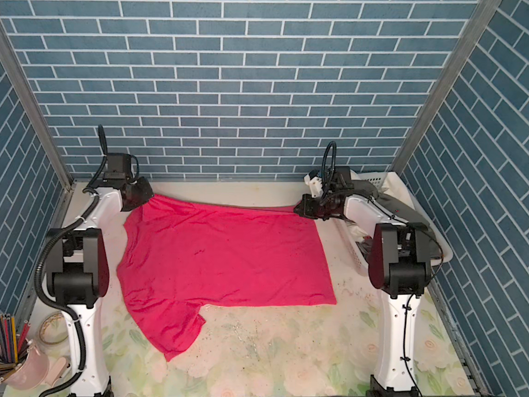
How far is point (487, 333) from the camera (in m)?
0.84
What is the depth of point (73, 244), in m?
0.62
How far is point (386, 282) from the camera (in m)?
0.63
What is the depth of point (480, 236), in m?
0.85
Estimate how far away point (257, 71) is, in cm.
95.0
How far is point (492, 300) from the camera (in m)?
0.82
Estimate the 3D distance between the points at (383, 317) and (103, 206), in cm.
59.7
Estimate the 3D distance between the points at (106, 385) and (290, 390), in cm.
42.1
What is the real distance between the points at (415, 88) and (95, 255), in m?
1.00
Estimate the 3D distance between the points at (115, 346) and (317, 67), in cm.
92.4
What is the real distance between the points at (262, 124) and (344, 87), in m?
0.26
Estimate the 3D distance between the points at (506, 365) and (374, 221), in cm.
49.8
